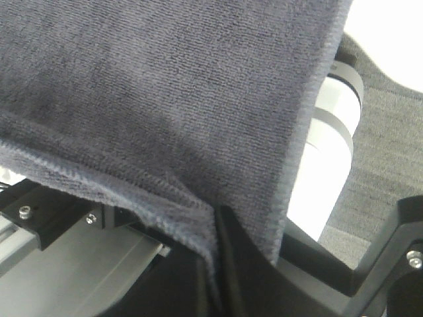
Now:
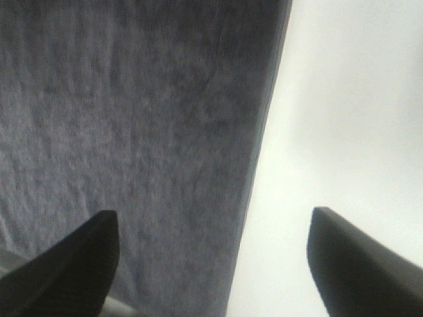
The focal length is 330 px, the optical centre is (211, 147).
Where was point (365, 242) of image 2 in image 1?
on the gripper
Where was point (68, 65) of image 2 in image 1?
out of view
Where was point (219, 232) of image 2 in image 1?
out of view
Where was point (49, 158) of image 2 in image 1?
out of view
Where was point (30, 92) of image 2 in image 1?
out of view
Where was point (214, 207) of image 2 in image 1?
out of view
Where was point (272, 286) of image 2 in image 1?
out of view
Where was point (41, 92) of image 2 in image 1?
out of view
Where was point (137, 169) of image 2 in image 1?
out of view
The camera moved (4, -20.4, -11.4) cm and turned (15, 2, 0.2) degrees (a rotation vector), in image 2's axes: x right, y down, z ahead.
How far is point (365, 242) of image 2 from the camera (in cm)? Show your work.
Match in image 1: it moves with the camera, so can't triangulate
Depth by eye ≈ 9.3 cm
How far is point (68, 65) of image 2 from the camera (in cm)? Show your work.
Match in image 1: out of view, so can't triangulate
Depth by eye ≈ 31.0 cm
